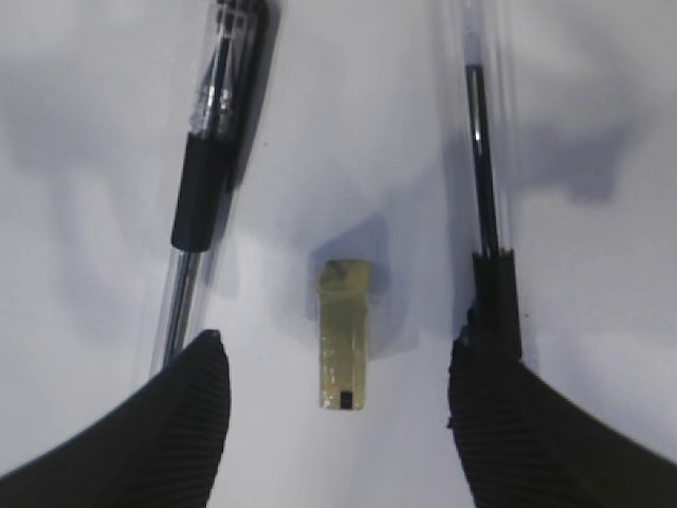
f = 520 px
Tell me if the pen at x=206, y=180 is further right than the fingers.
No

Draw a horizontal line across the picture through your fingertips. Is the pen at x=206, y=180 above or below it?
Above

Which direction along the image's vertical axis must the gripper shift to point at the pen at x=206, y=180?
Up

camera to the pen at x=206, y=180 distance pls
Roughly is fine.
About 13 centimetres

